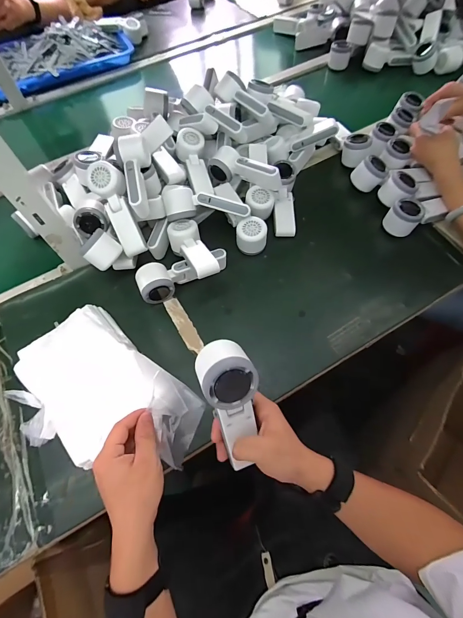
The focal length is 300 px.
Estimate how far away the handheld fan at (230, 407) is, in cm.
34.4
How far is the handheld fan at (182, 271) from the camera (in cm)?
56.4
